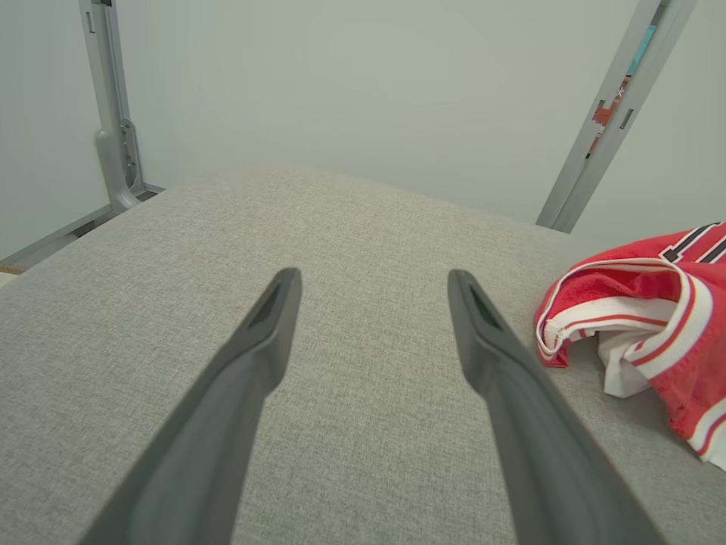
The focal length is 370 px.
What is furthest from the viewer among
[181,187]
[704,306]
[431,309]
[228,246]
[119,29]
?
[119,29]

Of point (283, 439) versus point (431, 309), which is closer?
point (283, 439)

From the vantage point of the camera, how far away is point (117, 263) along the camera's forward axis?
0.915 ft

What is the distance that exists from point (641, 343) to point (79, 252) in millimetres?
407

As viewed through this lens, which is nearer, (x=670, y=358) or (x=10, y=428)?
(x=10, y=428)

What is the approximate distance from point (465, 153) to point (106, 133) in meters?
0.73

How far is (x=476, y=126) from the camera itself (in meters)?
0.69

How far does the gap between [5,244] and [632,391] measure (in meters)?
0.88

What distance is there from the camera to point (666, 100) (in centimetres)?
59.2

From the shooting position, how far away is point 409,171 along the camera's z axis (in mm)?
760

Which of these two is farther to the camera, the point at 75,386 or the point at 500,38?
the point at 500,38

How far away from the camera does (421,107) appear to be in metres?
0.69

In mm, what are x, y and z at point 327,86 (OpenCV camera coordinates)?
(-68, -364, 709)

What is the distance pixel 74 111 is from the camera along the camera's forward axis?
66.6cm

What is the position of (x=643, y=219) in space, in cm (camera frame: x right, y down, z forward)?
(54.5, -10.2, 70.2)

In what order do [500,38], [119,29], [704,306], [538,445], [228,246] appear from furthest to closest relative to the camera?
[119,29] → [500,38] → [228,246] → [704,306] → [538,445]

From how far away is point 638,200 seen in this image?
686mm

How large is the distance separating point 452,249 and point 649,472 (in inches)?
8.49

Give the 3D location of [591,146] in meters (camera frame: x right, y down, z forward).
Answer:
(0.418, -0.231, 0.661)

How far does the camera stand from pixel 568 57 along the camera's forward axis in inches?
23.39

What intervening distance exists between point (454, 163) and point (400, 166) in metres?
0.11

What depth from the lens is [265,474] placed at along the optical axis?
7.10 inches

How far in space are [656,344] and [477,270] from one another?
0.477ft
